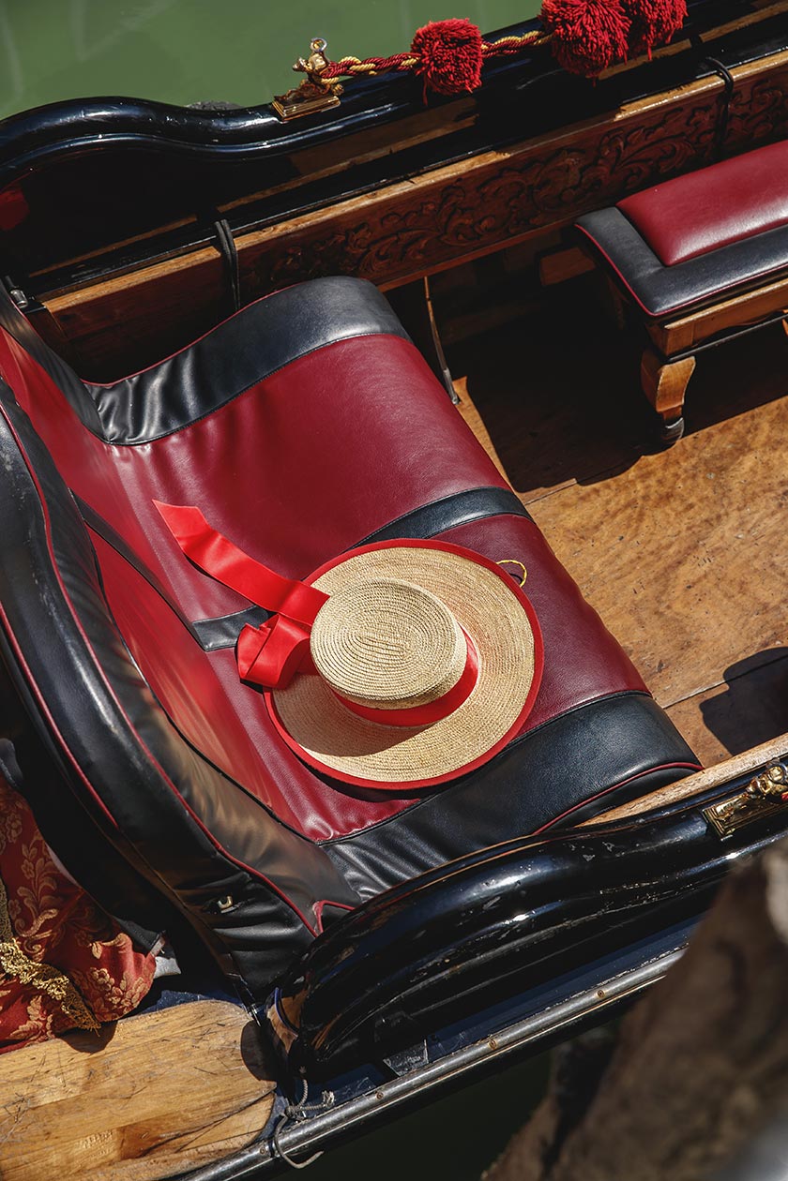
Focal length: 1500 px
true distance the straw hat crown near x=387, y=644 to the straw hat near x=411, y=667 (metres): 0.04
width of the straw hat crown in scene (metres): 0.18
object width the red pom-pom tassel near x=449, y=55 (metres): 0.10
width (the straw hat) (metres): 0.31
